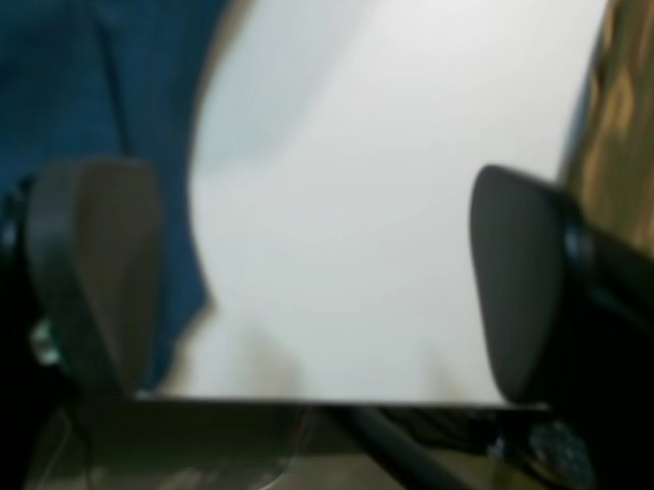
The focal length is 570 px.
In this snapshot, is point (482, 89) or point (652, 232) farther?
point (652, 232)

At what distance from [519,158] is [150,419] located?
942mm

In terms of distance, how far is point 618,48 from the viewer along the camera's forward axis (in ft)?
1.06

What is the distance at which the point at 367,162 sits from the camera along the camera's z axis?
0.25 m

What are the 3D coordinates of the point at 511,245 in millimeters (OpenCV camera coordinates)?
(28, 0, 87)

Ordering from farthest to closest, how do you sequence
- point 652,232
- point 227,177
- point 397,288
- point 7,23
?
point 652,232 → point 397,288 → point 227,177 → point 7,23

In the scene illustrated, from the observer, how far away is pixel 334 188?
0.24 metres

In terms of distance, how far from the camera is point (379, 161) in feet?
0.82

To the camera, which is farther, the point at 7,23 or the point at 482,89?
the point at 482,89

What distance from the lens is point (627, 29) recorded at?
0.33 metres

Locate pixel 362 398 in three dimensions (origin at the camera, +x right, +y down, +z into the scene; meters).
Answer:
(0.017, 0.075, 0.279)

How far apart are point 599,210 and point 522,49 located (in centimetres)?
12.1

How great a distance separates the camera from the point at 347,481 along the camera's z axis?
4.498ft

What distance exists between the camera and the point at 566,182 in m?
0.33

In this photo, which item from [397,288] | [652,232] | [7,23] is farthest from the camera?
[652,232]

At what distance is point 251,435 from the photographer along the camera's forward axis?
3.887 feet

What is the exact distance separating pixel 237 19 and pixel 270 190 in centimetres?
6.4

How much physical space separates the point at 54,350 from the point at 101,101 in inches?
4.96

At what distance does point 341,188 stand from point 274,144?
3.7 cm

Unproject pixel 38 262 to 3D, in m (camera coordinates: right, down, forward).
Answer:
(-0.036, 0.002, 0.071)

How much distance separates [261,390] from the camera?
0.804ft

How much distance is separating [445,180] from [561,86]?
9.2 cm

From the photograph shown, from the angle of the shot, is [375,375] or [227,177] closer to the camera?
[227,177]
